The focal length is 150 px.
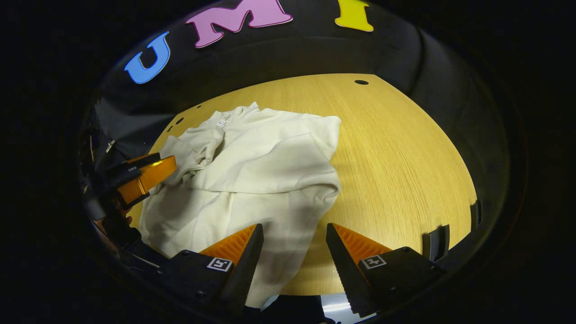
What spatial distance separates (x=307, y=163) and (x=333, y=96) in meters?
0.315

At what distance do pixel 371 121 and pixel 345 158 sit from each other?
15.2 centimetres

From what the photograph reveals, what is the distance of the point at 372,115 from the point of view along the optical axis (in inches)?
11.89

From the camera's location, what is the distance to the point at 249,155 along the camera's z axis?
272mm

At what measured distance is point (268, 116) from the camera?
354mm

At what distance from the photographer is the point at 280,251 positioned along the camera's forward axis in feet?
0.540

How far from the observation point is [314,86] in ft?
1.482

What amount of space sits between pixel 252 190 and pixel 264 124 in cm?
18.6

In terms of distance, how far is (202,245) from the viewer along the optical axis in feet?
0.546

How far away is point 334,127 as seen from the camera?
26.5cm

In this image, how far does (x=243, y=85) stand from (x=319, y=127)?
0.523m

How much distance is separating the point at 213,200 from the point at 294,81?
0.577 meters

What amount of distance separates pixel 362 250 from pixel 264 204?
0.160m

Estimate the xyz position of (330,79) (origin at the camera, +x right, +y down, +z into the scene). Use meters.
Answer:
(0.171, -0.401, 0.475)

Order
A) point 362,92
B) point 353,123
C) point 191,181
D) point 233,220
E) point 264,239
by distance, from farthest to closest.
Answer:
point 362,92 > point 353,123 > point 191,181 > point 233,220 > point 264,239

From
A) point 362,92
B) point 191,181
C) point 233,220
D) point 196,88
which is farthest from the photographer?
point 196,88

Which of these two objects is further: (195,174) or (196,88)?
(196,88)

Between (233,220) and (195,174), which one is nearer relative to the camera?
(233,220)

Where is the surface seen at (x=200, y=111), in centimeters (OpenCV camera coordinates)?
(-42.1, -29.2, 54.5)

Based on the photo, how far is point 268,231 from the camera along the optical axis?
18.4 cm

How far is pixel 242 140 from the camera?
29.7cm

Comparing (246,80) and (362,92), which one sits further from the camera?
(246,80)

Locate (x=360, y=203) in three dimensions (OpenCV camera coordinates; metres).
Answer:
(0.108, 0.063, 0.191)
